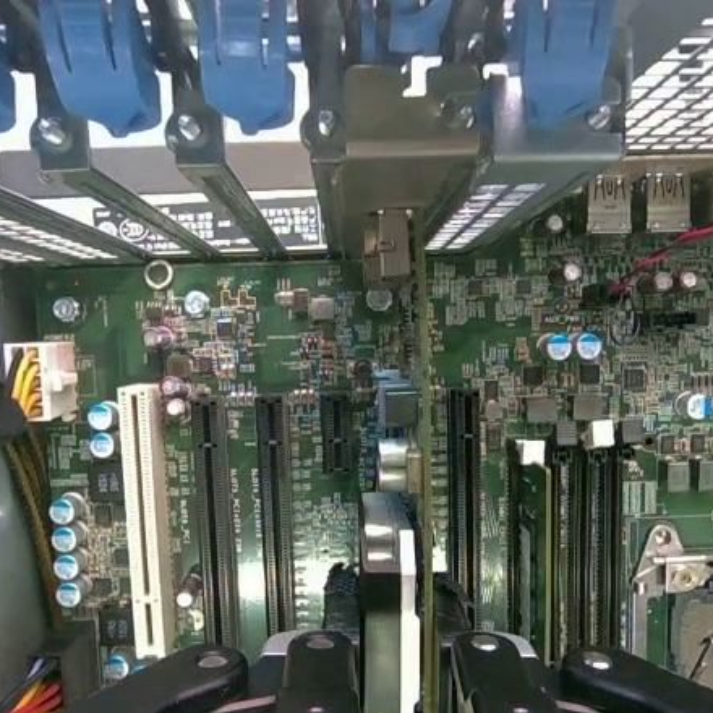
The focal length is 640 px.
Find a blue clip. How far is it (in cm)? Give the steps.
Pixel: (240, 65)
Opposite edges: (201, 69), (287, 61)
Size in pixels = √((287 − 201)² + (69 − 61)²) = 86 px
Real size ≈ 1.1 cm
Distance from the camera = focal length × real size / size in pixels = 640 × 1.1 / 86 = 8.2 cm
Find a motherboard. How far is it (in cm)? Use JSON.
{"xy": [328, 349], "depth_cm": 20.6}
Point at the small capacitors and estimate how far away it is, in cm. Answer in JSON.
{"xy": [585, 345], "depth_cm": 20.2}
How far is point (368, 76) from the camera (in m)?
0.091
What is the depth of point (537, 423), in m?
0.206
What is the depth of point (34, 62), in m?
0.090
